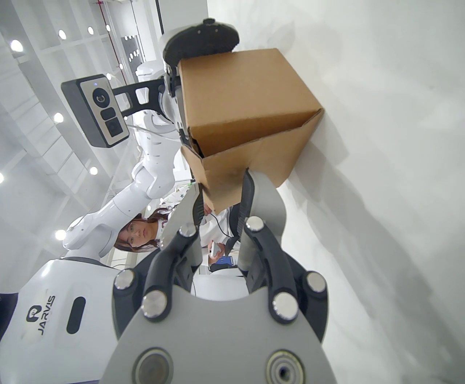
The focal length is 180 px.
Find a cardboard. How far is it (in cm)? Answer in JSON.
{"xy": [251, 112], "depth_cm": 10.3}
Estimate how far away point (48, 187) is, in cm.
378.5
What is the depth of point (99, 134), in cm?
19.0
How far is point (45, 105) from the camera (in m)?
3.787
